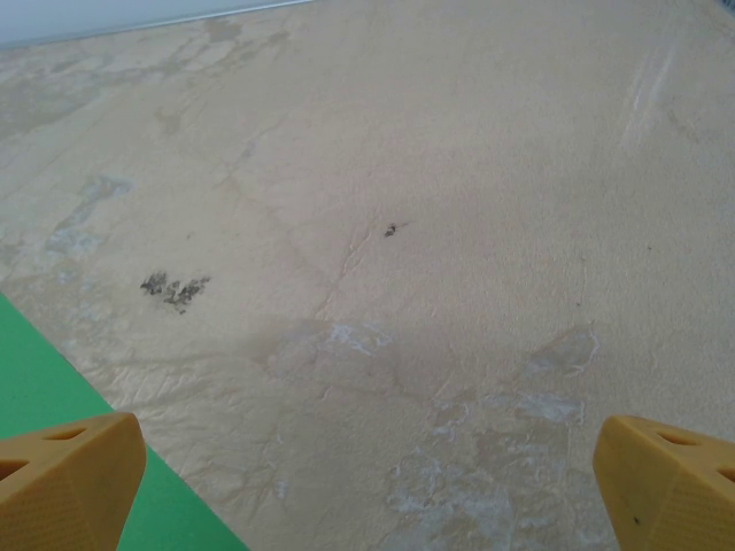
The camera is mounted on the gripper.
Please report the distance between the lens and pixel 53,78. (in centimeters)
33.3 centimeters
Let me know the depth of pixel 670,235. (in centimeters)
18.4 centimeters
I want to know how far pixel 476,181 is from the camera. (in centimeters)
21.6 centimeters
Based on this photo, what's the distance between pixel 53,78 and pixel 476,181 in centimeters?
32.4 centimeters
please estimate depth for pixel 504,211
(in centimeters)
20.2 centimeters
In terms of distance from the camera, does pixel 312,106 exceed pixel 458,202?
yep
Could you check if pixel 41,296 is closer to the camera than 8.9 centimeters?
nope
